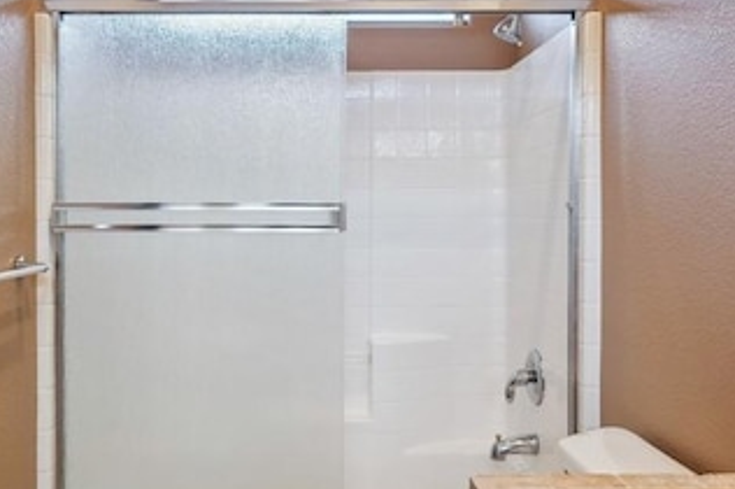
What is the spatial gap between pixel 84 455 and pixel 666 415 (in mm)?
1447

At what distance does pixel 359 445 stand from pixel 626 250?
1347mm

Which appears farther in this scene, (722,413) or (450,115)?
(450,115)

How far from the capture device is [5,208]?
171cm

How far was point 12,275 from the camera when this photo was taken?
1.60m

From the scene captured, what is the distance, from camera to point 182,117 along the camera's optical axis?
1.99 m

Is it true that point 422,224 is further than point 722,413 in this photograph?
Yes

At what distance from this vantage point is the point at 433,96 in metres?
2.81

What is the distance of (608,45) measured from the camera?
1.93 meters

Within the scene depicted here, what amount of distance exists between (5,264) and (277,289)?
2.26 ft

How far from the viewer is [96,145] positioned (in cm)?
197

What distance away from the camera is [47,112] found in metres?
1.92

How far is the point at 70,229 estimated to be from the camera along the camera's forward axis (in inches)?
77.0

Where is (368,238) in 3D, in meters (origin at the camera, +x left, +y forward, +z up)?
(0.00, 2.84, 0.03)

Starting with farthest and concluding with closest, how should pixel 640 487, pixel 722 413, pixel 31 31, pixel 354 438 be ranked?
1. pixel 354 438
2. pixel 31 31
3. pixel 722 413
4. pixel 640 487

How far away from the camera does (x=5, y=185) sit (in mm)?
1709

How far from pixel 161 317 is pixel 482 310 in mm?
1308

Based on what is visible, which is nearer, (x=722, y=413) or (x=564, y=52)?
(x=722, y=413)

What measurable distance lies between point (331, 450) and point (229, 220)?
0.69m

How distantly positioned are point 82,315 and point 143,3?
845 millimetres

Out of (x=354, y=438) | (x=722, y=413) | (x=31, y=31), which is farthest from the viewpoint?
(x=354, y=438)

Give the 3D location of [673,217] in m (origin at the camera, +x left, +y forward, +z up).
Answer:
(-0.62, 1.57, 0.06)

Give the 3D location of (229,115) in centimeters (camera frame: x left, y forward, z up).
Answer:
(38, 200, 35)
